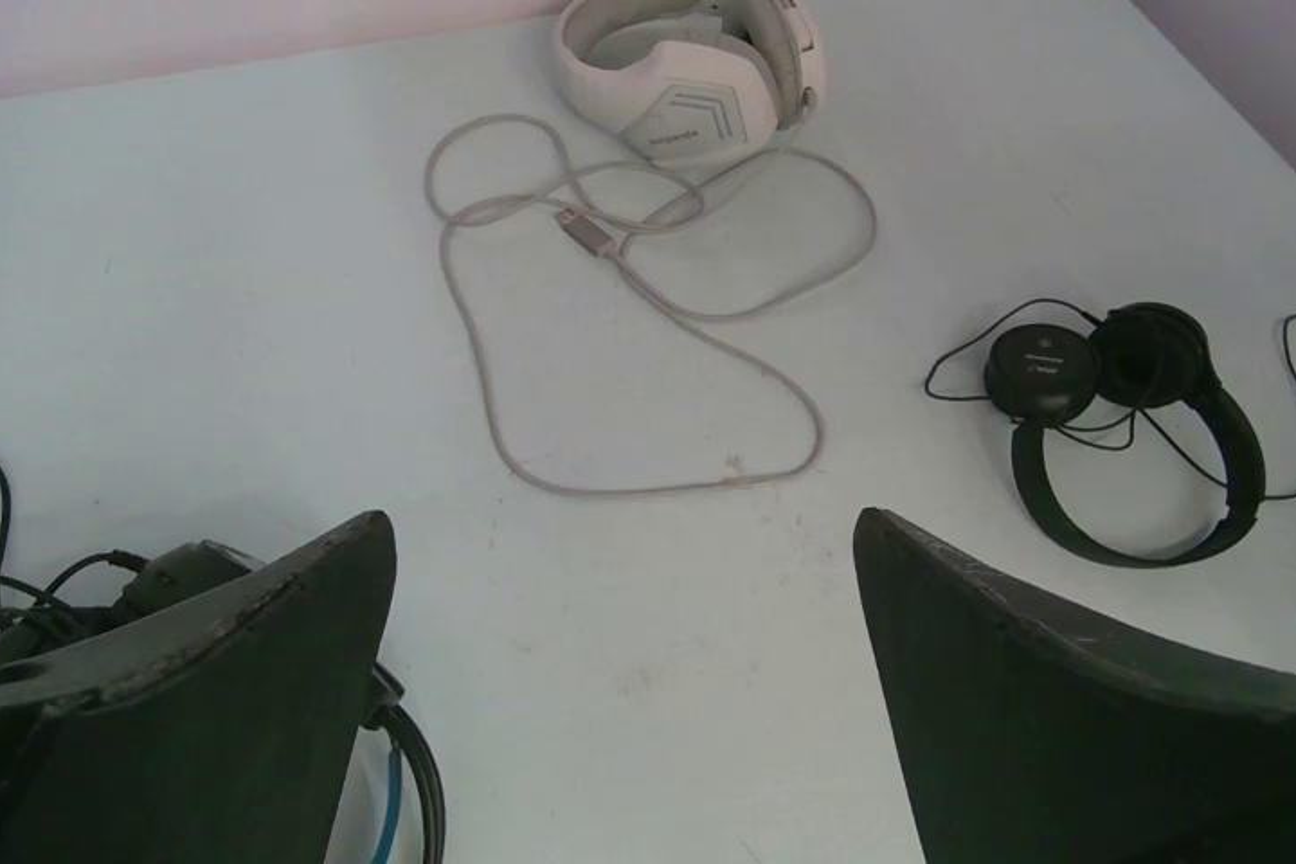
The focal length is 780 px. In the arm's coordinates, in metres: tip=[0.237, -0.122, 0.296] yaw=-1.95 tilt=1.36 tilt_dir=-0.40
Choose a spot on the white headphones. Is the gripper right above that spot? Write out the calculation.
White headphones: at (697, 103)
Spot straight below the gripper: (575, 719)
Gap right in the image ~ 0.067 m
Gap up in the image ~ 0.385 m
Image right, in the arm's axes = (cos(yaw), sin(yaw)) = (cos(-1.95), sin(-1.95)) = (-0.370, -0.929)
Image up, in the arm's axes = (-sin(yaw), cos(yaw)) = (0.929, -0.370)
Move = gap right * image right + gap up * image up = 0.067 * (-0.370, -0.929) + 0.385 * (0.929, -0.370) = (0.333, -0.205) m
Goal = tip + move = (0.237, -0.122) + (0.333, -0.205) = (0.570, -0.327) m
Length of the move = sqrt(0.333**2 + (-0.205)**2) = 0.391 m
Lined up (within 0.02 m)? 0.391 >= 0.02, so no
